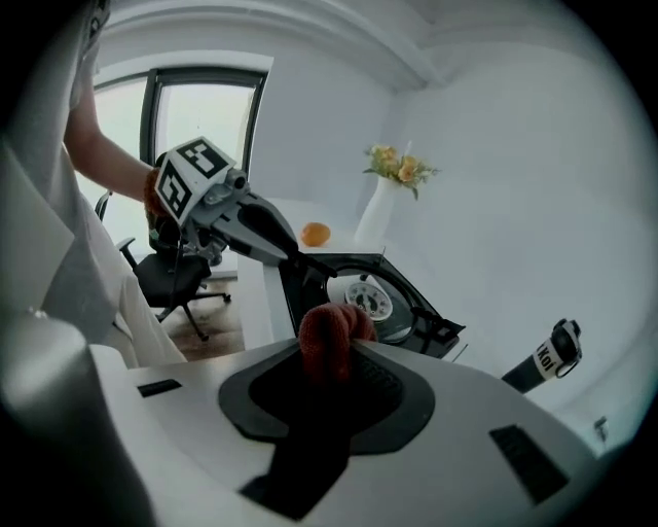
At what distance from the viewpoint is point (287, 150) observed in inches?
39.05

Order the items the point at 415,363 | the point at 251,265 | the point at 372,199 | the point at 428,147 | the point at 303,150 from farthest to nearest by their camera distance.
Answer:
the point at 303,150 → the point at 428,147 → the point at 372,199 → the point at 251,265 → the point at 415,363

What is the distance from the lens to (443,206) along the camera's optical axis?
810 mm

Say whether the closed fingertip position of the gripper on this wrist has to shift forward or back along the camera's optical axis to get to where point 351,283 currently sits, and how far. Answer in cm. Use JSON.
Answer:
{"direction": "forward", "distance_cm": 11.9}

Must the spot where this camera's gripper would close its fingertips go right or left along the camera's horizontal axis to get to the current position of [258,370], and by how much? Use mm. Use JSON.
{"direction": "left", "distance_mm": 26}

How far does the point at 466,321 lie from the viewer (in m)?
0.364

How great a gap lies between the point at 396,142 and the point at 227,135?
56.13 inches

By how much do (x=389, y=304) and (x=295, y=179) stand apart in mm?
1250

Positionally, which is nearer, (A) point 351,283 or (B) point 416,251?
(A) point 351,283

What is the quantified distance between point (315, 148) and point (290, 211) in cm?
79.4

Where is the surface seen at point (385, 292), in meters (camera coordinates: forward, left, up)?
(0.220, -0.085, -0.045)

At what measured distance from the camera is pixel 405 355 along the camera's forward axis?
71mm

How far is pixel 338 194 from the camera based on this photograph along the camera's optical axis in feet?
4.508

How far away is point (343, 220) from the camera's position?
72.3cm

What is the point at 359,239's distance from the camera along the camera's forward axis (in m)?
0.543

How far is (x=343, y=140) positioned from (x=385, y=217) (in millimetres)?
1047

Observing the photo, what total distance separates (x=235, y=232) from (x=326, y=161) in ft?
4.183

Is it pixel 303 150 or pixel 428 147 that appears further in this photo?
pixel 303 150

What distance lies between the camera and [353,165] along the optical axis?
4.088 ft

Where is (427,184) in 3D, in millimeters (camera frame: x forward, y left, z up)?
(887, -679, 533)

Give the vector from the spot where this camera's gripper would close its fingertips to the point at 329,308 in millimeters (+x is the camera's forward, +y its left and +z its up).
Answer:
(-2, -8, 21)

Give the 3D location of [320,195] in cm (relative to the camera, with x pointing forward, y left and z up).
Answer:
(131.7, 7.0, 60.5)

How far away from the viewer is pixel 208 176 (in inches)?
5.11

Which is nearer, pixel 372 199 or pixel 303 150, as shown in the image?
pixel 372 199

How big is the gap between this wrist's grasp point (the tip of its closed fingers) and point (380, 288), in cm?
15.6

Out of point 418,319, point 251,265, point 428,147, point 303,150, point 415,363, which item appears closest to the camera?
point 415,363

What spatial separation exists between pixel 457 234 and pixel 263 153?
4.592 feet
